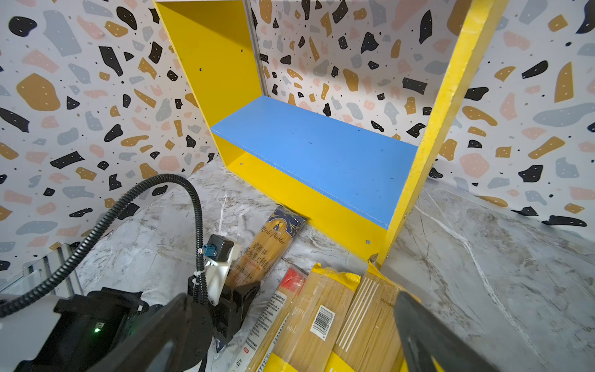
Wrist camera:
By my estimate, the point at (214, 118) is 56.2 centimetres from the camera.
The distance from the camera to the point at (504, 28) is 34.6 centimetres.
The point at (504, 28) lies at a distance from the point at (214, 118) of about 60.7 centimetres.
The 3D distance between the point at (54, 67) and the point at (330, 272) comes to 67.2 centimetres.
